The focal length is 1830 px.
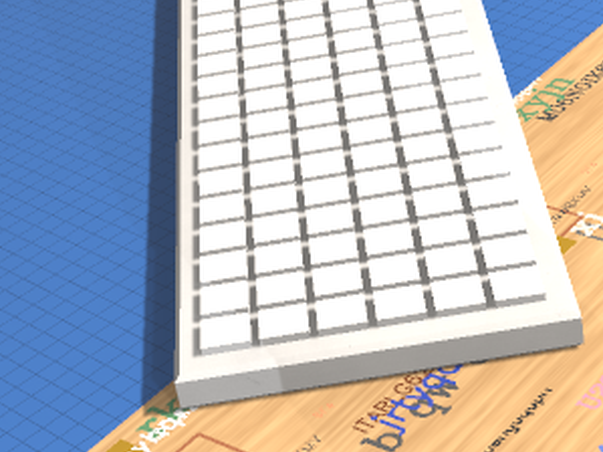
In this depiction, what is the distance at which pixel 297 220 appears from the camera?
642 millimetres

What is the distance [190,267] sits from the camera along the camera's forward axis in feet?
2.08

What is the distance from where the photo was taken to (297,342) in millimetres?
586

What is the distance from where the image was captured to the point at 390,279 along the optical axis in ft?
1.98

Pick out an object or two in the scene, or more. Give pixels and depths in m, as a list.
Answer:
- keyboard (349,160): 0.677 m

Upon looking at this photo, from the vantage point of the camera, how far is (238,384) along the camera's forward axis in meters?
0.58
